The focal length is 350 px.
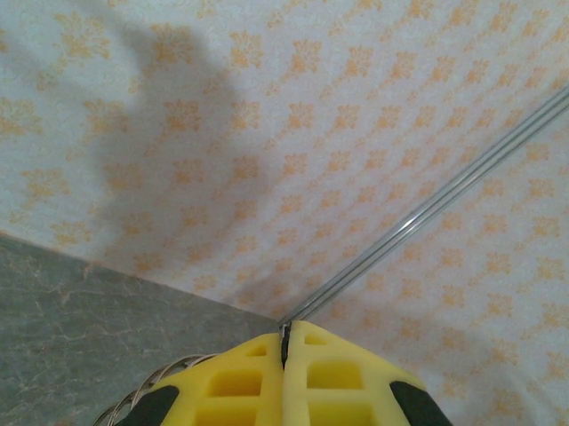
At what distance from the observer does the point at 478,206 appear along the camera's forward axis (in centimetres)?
84.3

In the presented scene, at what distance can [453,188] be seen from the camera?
0.873m

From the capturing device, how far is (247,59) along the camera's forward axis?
0.469 metres

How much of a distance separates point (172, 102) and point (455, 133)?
0.603 metres

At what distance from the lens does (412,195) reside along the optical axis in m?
0.849

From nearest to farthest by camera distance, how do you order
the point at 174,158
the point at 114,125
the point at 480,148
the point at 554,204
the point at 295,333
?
1. the point at 295,333
2. the point at 114,125
3. the point at 174,158
4. the point at 554,204
5. the point at 480,148

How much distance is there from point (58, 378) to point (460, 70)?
0.780 meters

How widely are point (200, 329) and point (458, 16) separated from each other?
27.91 inches

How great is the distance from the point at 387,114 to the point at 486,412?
0.613 metres

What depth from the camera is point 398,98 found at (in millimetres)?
624

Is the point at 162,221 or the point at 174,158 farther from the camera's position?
the point at 162,221

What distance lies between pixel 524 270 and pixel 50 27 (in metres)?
0.908

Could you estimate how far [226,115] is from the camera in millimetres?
510

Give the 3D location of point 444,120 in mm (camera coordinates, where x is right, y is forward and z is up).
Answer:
(337, 714, 193)

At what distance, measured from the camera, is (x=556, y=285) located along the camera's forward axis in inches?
27.60

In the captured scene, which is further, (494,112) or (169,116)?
(494,112)

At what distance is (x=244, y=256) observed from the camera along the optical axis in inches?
29.15

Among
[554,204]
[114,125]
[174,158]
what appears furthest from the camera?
[554,204]

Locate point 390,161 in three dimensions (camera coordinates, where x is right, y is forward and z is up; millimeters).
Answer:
(231, 731, 111)

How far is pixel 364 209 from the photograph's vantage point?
2.651 ft

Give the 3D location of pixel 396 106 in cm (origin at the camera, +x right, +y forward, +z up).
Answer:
(21.0, 63.2, 19.6)

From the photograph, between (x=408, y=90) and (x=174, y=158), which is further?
(x=408, y=90)

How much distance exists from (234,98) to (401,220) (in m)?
0.585
